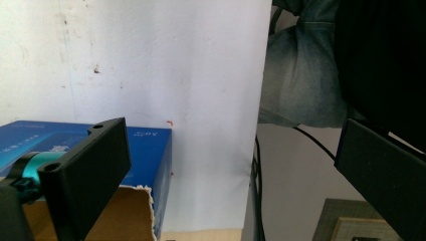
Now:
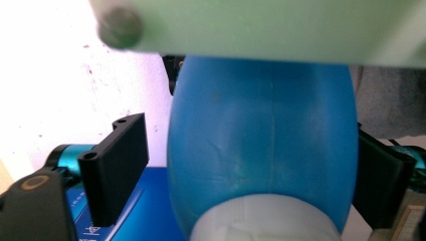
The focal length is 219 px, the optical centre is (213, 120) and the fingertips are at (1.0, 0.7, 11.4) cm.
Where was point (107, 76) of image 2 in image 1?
[81, 29]
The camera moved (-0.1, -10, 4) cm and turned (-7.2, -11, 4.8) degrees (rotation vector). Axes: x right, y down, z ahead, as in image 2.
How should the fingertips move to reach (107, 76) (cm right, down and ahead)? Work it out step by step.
Match in image 1: (81, 29)
Lens distortion: small
Corrected for the turn = (81, 29) rotated by (7.2, 11, -4.8) degrees = (120, 15)
Disparity in y = 15 - 76 = -61 px
Pixels from centre = 15 - 120 = -105 px
Depth = (focal length * move down - pixels from centre * move ahead) / disparity = (219 * (-10) - (-105) * 4) / (-61) = (-2190 - (-420)) / (-61) = -1770 / (-61) = 29.0 cm
Right of the camera: about -14.2 cm
Down from the camera: about -5.8 cm
Offset = (right, down, depth) - fingertips = (-14.2, -5.8, 29.0) - (1.0, 0.7, 11.4) = (-15.2, -6.5, 17.6) cm
Between the fingers? no
